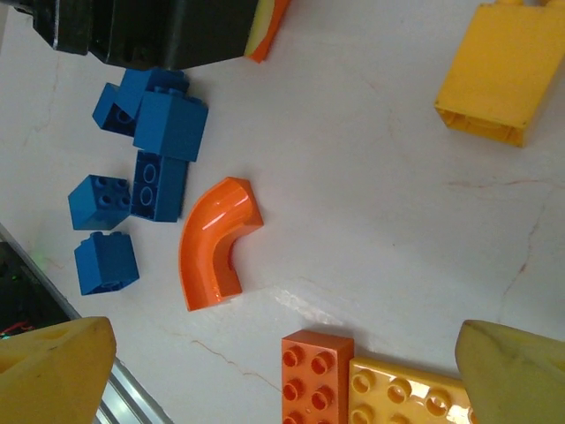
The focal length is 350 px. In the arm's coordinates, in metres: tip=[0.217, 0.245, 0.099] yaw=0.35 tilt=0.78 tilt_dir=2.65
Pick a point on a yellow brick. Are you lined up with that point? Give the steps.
Yellow brick: at (508, 75)
Going straight down, the gripper lands at: (385, 295)
Error right in the image ≈ 0.054 m
Error up in the image ≈ 0.081 m
Image right, in the arm's axes = (cos(yaw), sin(yaw)) = (cos(0.35), sin(0.35)) = (0.939, 0.343)
Image up, in the arm's axes = (-sin(yaw), cos(yaw)) = (-0.343, 0.939)
Move = error right × image right + error up × image up = 0.054 × (0.939, 0.343) + 0.081 × (-0.343, 0.939) = (0.023, 0.095) m
Goal = tip + move = (0.217, 0.245) + (0.023, 0.095) = (0.240, 0.340) m
Distance to move = √(0.023² + 0.095²) = 0.098 m
Lined up (within 0.02 m)? 0.098 ≥ 0.02, so no
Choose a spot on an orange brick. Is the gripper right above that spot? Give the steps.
Orange brick: at (314, 381)
Going straight down, the gripper lands at: (385, 295)
Error right in the image ≈ -0.030 m
Error up in the image ≈ -0.041 m
Image right, in the arm's axes = (cos(yaw), sin(yaw)) = (cos(0.35), sin(0.35)) = (0.939, 0.343)
Image up, in the arm's axes = (-sin(yaw), cos(yaw)) = (-0.343, 0.939)
Move = error right × image right + error up × image up = -0.030 × (0.939, 0.343) + (-0.041) × (-0.343, 0.939) = (-0.014, -0.049) m
Goal = tip + move = (0.217, 0.245) + (-0.014, -0.049) = (0.203, 0.196) m
Distance to move = √((-0.014)² + (-0.049)²) = 0.051 m
Lined up (within 0.02 m)? 0.051 ≥ 0.02, so no
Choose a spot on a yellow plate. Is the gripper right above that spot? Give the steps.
Yellow plate: at (405, 398)
Going straight down, the gripper lands at: (385, 295)
Error right in the image ≈ 0.011 m
Error up in the image ≈ -0.041 m
Image right, in the arm's axes = (cos(yaw), sin(yaw)) = (cos(0.35), sin(0.35)) = (0.939, 0.343)
Image up, in the arm's axes = (-sin(yaw), cos(yaw)) = (-0.343, 0.939)
Move = error right × image right + error up × image up = 0.011 × (0.939, 0.343) + (-0.041) × (-0.343, 0.939) = (0.024, -0.035) m
Goal = tip + move = (0.217, 0.245) + (0.024, -0.035) = (0.241, 0.210) m
Distance to move = √(0.024² + (-0.035)²) = 0.042 m
Lined up (within 0.02 m)? 0.042 ≥ 0.02, so no
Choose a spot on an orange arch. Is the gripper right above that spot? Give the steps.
Orange arch: at (216, 243)
Going straight down, the gripper lands at: (385, 295)
Error right in the image ≈ -0.096 m
Error up in the image ≈ 0.025 m
Image right, in the arm's axes = (cos(yaw), sin(yaw)) = (cos(0.35), sin(0.35)) = (0.939, 0.343)
Image up, in the arm's axes = (-sin(yaw), cos(yaw)) = (-0.343, 0.939)
Move = error right × image right + error up × image up = -0.096 × (0.939, 0.343) + 0.025 × (-0.343, 0.939) = (-0.099, -0.009) m
Goal = tip + move = (0.217, 0.245) + (-0.099, -0.009) = (0.118, 0.236) m
Distance to move = √((-0.099)² + (-0.009)²) = 0.099 m
Lined up (within 0.02 m)? 0.099 ≥ 0.02, so no
